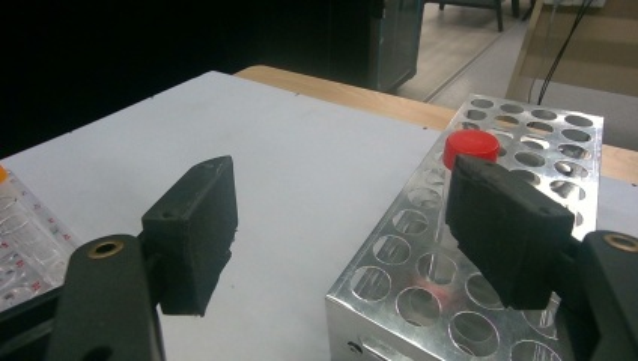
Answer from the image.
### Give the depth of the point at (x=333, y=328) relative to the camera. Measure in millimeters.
~168 mm

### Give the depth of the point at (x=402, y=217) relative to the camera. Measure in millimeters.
~187 mm

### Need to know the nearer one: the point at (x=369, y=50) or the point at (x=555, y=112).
the point at (x=555, y=112)

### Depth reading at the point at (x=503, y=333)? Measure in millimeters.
~134 mm

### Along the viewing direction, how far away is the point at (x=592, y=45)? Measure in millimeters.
~1128 mm

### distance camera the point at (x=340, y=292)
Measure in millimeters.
~154 mm

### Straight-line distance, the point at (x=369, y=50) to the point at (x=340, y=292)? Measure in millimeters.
~1502 mm

